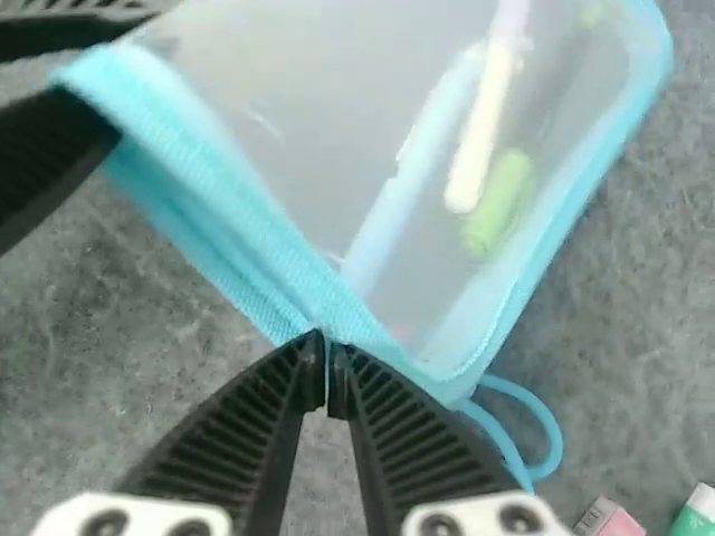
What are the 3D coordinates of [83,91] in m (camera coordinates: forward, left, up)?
(0.127, 0.072, 0.045)

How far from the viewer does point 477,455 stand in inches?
3.54

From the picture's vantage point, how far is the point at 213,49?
7.11 inches

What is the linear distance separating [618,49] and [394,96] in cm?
10.7

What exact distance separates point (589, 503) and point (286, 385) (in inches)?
6.94

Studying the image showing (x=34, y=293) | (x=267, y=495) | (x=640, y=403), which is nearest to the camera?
(x=267, y=495)

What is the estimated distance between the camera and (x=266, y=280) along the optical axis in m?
0.144

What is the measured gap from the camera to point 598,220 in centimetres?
22.7

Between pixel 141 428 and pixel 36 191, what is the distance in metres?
0.117

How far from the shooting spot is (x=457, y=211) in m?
0.208

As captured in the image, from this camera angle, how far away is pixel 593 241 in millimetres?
226

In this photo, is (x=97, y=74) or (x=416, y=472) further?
(x=97, y=74)

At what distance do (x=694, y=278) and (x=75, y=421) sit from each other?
272 millimetres

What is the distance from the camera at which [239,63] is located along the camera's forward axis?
0.624ft

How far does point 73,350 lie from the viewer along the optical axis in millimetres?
196

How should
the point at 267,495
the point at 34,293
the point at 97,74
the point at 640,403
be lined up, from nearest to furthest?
the point at 267,495 < the point at 97,74 < the point at 34,293 < the point at 640,403

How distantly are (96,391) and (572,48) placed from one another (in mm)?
250

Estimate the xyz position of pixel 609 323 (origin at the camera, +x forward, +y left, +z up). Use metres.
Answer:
(0.225, -0.107, -0.024)

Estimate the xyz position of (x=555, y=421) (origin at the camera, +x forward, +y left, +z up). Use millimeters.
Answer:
(217, -81, -66)

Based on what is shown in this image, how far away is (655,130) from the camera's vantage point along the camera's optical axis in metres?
0.236

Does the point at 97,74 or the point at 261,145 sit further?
the point at 261,145

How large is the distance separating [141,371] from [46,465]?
50mm

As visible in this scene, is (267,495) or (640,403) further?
(640,403)
